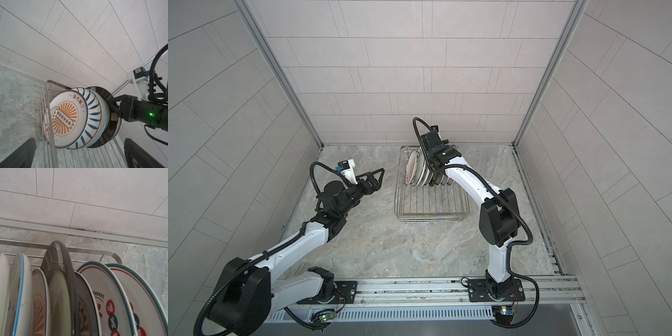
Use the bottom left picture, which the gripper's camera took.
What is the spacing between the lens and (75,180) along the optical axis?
1.055 ft

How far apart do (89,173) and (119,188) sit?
0.258ft

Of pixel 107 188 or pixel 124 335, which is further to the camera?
pixel 107 188

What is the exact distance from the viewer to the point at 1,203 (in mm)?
355

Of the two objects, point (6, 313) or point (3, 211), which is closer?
point (6, 313)

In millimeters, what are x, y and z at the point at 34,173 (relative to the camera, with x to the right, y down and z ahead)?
(-109, -155, 302)

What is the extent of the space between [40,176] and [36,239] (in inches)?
5.44

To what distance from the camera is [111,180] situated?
328 millimetres

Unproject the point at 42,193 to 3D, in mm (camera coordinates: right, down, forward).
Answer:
(-106, -132, 341)

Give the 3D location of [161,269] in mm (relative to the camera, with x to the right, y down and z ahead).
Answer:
(218, 49, 429)

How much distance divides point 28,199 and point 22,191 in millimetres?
23

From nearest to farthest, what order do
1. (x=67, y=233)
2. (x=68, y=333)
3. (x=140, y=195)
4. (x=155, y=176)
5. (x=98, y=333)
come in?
(x=68, y=333)
(x=98, y=333)
(x=155, y=176)
(x=140, y=195)
(x=67, y=233)

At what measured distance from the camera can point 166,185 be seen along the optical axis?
1.142 feet

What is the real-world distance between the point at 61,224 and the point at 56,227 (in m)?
0.018

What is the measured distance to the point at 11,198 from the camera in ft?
1.128

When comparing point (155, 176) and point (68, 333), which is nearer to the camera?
point (68, 333)

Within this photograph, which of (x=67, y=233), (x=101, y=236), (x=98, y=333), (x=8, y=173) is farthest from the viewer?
(x=101, y=236)

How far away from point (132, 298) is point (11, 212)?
371 millimetres

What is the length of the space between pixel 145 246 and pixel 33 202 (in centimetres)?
34.7

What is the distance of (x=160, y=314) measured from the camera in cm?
13.3

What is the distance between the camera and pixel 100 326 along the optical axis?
127mm

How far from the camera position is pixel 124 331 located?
13.3cm

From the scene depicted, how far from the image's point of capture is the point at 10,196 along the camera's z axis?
13.42 inches
